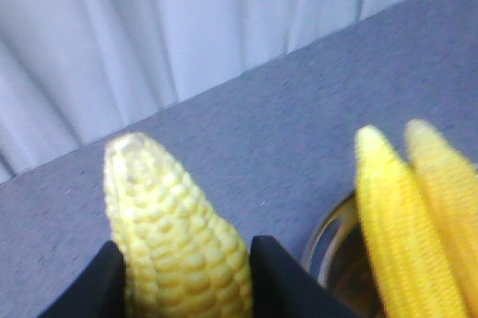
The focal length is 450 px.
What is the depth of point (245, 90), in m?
0.624
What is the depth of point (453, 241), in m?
0.305
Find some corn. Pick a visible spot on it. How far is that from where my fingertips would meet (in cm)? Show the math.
Where the fingertips would meet: pixel (188, 269), depth ≈ 12.0 cm
Corn: pixel (189, 304), depth ≈ 9.7 cm
Ahead = object depth - fingertip depth = 9.7 - 12.0 = -2.3 cm
Right of the fingertips ≈ 0.0 cm
Down from the fingertips ≈ 0.1 cm
Distance = √(ahead² + right² + down²) = √((-2.3)² + 0.0² + 0.1²) = 2.3 cm
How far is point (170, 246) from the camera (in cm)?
9.7
